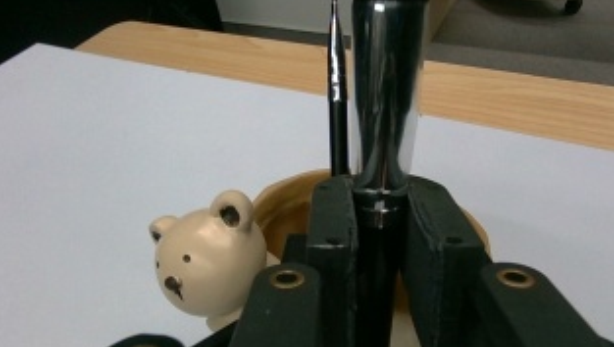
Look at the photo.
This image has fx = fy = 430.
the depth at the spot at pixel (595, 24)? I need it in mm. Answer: 1438 millimeters.
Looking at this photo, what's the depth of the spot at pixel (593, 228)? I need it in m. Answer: 0.193 meters.
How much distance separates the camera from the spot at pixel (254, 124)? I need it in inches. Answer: Roughly 11.7 inches from the viewpoint.
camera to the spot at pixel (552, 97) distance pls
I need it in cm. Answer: The camera is 29.6 centimeters from the spot at pixel (552, 97).
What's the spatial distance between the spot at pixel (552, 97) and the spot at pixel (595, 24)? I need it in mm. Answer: Roughly 1497 millimeters in a straight line.
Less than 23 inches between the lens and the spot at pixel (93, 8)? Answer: No
